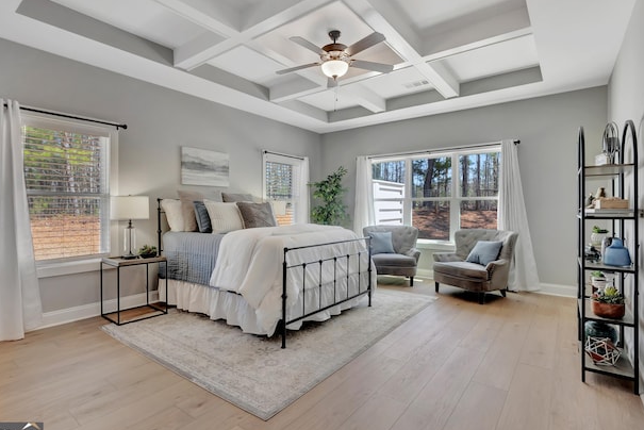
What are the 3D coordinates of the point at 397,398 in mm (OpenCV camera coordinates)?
(466, 1137, 2127)

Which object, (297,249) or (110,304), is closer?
(297,249)

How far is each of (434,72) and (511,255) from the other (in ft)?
8.15

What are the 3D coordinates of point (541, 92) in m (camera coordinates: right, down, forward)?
(2.90, -1.63, 4.61)

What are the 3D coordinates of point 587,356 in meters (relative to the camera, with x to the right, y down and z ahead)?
(1.97, 1.05, 2.58)

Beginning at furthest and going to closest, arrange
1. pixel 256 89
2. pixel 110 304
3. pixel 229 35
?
1. pixel 256 89
2. pixel 110 304
3. pixel 229 35

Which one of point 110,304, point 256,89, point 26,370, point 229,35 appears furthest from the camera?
point 256,89

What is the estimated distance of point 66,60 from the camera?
11.4 ft

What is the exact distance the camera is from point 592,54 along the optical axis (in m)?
3.50

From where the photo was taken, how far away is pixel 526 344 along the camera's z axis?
3.02 metres

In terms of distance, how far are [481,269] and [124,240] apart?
4.29m

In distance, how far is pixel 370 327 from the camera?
11.0 ft

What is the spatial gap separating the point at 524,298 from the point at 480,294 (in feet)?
2.09

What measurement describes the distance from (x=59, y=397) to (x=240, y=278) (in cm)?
143

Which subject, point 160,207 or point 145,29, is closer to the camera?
point 145,29

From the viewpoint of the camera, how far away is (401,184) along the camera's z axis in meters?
6.17

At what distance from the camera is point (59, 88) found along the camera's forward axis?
11.2 feet

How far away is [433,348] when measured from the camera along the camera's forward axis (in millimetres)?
2899

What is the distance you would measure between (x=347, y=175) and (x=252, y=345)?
171 inches

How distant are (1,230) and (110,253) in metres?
0.99

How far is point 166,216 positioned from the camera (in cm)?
427

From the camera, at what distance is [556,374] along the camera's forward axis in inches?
97.7

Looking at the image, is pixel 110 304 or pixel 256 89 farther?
pixel 256 89
